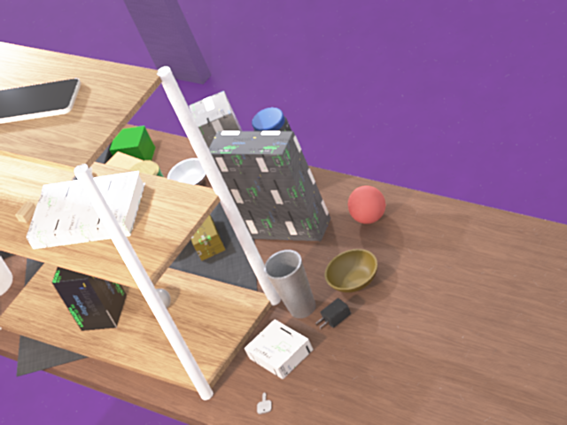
**Question:** How much is the distance from the block at pixel 134,143 to the box at pixel 207,240? A rough figure will do. Write numbers in words.
**Answer:** thirty-four centimetres

**Question:** Work out whether the block at pixel 134,143 or the spot at pixel 212,77 is the more distant one.
**Answer:** the spot at pixel 212,77

**Question:** Looking at this photo, what's the depth of the bowl at pixel 189,172? A rough figure will do. Write numbers in words.
**Answer:** three hundred seventeen centimetres

**Question:** For the spot at pixel 431,25 and the box at pixel 207,240, whose distance to the camera is larger?
**Answer:** the spot at pixel 431,25

**Question:** Quick check: how far is the spot at pixel 151,146 from the bowl at pixel 189,172? A rough figure will do. Write numbers in words.
**Answer:** twelve centimetres

**Question:** which one is more distant the spot at pixel 327,328 or the spot at pixel 151,146
**Answer:** the spot at pixel 151,146

**Question:** How much distance separates the camera from the spot at pixel 147,119? A rough figure will do. Write numbers in words.
**Answer:** four hundred sixty centimetres

